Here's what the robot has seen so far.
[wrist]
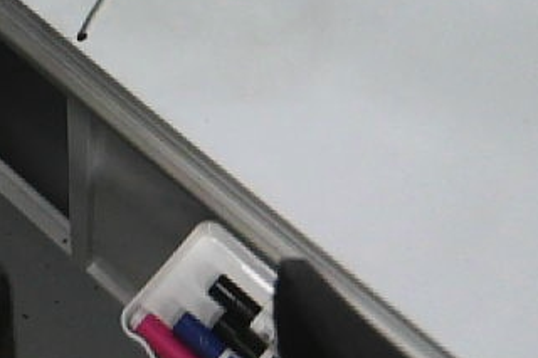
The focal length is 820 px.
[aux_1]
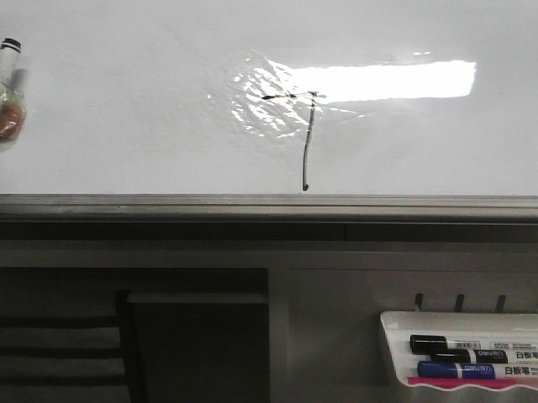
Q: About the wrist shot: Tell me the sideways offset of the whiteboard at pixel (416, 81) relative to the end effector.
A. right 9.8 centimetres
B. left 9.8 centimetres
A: A
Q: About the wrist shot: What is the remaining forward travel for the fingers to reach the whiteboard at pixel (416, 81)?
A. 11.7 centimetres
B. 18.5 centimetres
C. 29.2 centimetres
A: B
